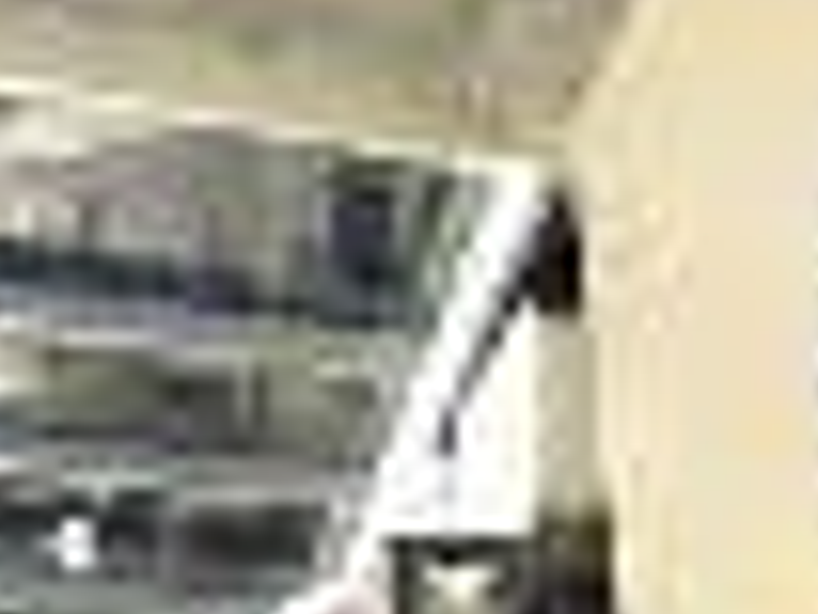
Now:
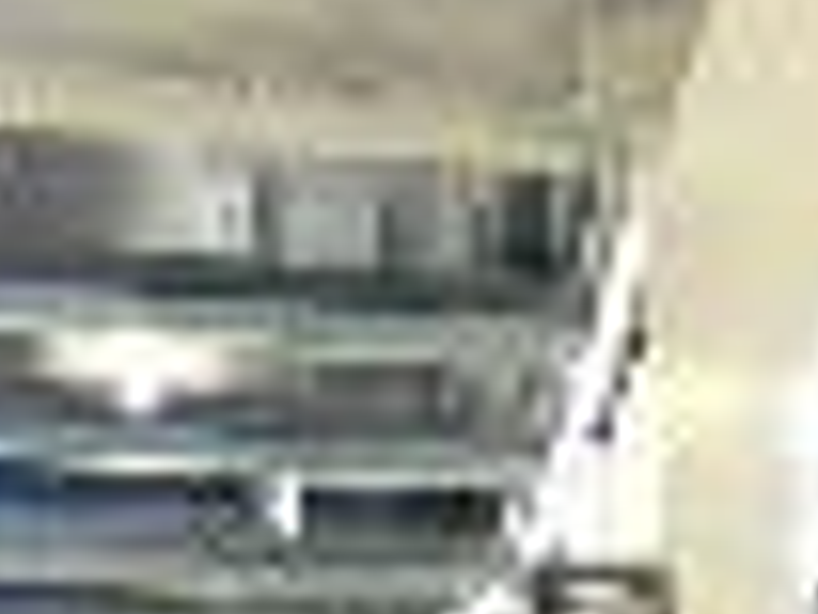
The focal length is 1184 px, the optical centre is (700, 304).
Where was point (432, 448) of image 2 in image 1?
[242, 464]
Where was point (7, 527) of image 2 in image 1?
out of view
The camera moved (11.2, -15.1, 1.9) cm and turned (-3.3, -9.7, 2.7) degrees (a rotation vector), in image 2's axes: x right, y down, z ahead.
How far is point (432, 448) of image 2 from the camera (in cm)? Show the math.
Same point in image 1: (242, 464)
Lens distortion: too large to triangulate
Estimated depth ≈ 448.5 cm
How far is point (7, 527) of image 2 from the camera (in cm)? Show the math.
Same point in image 1: out of view, so can't triangulate
Estimated depth ≈ 473.8 cm
